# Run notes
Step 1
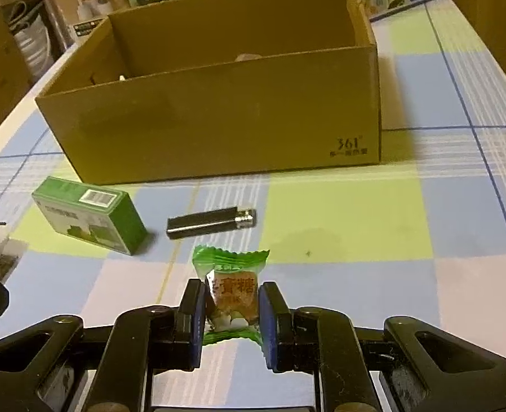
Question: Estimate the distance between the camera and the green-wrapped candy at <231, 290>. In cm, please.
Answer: about 14 cm

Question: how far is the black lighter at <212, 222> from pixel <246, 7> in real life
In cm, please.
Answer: about 30 cm

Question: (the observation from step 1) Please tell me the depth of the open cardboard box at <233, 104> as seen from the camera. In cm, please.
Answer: about 37 cm

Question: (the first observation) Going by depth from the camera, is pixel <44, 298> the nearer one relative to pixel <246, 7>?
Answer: yes

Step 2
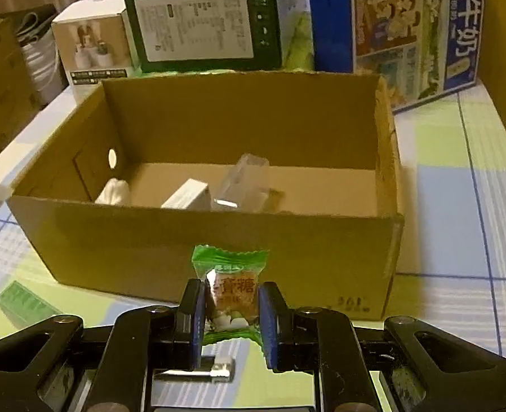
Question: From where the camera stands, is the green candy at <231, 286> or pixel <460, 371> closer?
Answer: pixel <460, 371>

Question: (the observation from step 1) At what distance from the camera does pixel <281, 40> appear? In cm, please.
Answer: about 53 cm

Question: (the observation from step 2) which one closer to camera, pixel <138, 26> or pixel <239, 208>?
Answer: pixel <239, 208>

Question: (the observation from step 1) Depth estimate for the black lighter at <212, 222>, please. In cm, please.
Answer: about 38 cm

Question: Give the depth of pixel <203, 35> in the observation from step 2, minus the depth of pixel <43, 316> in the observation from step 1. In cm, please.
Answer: 16 cm

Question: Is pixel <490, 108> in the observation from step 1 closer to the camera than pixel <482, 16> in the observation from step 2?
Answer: yes

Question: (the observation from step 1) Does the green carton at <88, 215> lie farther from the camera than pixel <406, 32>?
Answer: no

